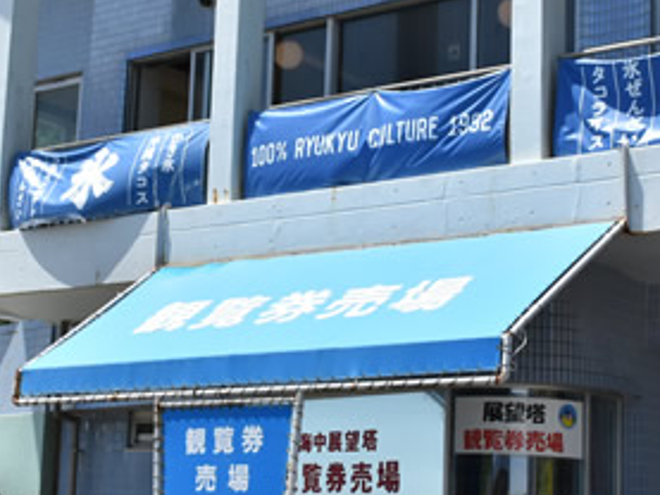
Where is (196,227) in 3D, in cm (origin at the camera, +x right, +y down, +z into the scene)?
(-119, -18, 1224)

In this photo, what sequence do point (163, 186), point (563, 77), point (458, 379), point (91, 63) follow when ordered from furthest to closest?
point (91, 63) → point (163, 186) → point (563, 77) → point (458, 379)

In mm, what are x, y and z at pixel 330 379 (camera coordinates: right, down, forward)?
(0, 913, 9479)

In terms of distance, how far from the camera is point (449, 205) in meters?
10.8

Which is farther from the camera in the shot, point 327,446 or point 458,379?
point 327,446

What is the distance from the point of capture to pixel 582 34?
11.8 meters

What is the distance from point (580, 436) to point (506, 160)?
2209mm

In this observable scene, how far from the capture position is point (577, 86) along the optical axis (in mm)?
10517

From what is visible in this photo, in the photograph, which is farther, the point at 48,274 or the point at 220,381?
the point at 48,274

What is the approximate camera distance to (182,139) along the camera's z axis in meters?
12.7

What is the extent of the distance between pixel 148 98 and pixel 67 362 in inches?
188

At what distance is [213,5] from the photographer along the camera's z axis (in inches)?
564

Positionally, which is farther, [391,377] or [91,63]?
[91,63]

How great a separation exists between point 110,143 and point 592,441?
5486mm

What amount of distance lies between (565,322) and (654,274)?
116 centimetres

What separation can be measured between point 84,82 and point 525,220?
6680mm

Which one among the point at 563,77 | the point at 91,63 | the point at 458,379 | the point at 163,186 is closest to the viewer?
the point at 458,379

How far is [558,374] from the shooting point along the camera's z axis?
10437 millimetres

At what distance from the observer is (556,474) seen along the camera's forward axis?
10.5m

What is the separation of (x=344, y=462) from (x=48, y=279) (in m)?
3.54

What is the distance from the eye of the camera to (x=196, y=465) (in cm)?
1004

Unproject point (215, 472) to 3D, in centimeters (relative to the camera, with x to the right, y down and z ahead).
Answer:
(-83, 163, 990)

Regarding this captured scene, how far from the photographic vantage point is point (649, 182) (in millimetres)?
9973
